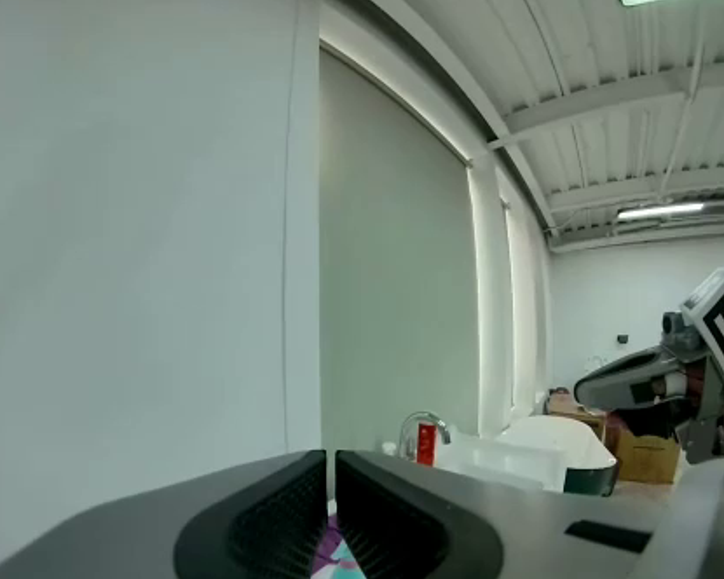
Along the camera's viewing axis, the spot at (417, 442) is 30.6 in out.
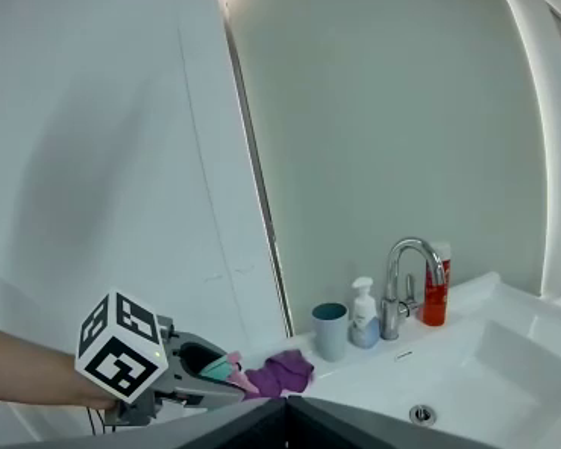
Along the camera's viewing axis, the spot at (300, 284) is 25.8 in out.
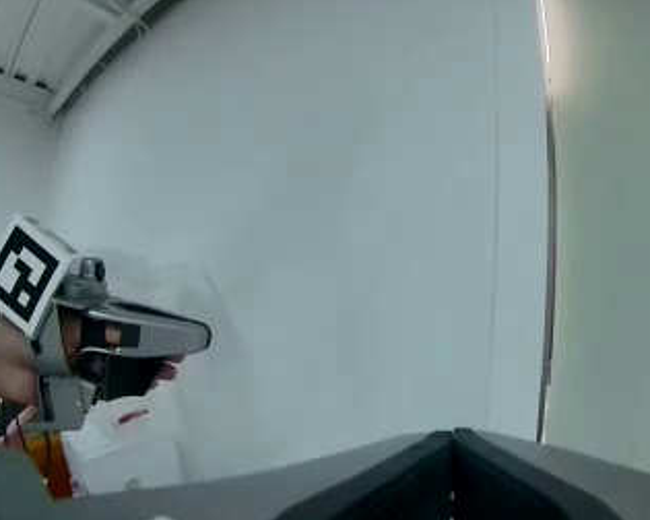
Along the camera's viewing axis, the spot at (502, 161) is 19.5 in out.
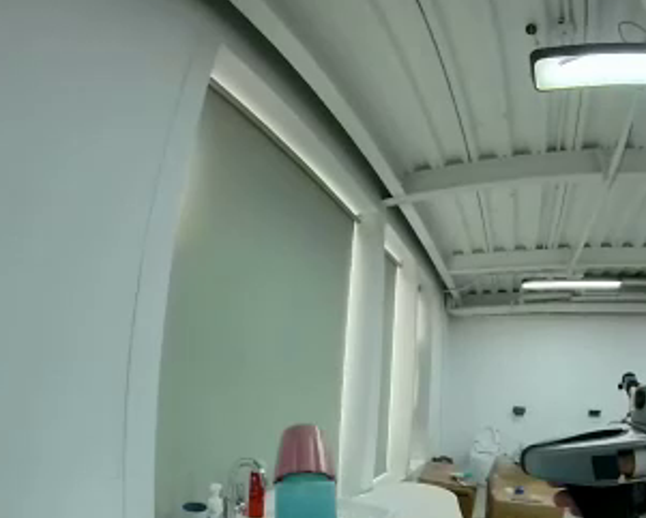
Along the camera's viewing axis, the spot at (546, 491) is 74.7 in out.
